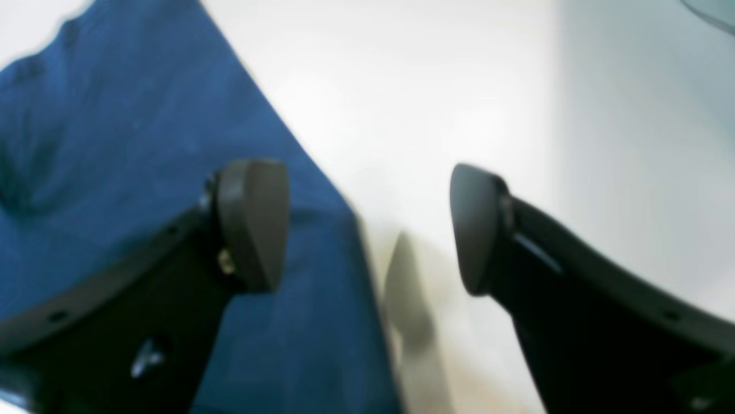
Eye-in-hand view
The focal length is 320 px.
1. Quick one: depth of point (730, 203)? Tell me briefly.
Roughly 14.5cm.
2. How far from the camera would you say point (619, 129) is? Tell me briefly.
15.3cm or so.
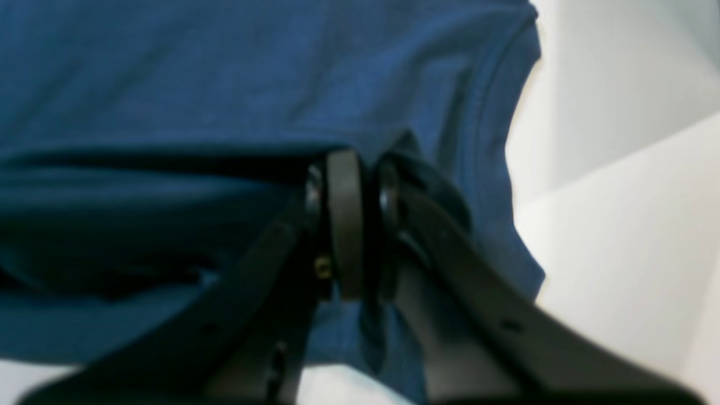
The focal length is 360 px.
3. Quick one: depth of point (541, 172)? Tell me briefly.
Roughly 20.0cm.
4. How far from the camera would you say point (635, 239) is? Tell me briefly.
20.4cm or so.
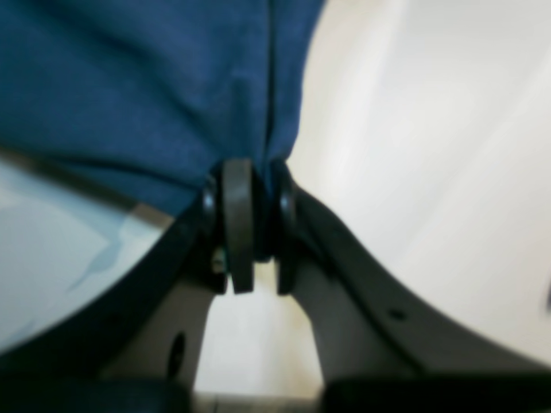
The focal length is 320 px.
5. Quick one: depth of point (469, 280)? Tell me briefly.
Roughly 24.3cm.
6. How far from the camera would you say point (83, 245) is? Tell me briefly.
14.8cm or so.
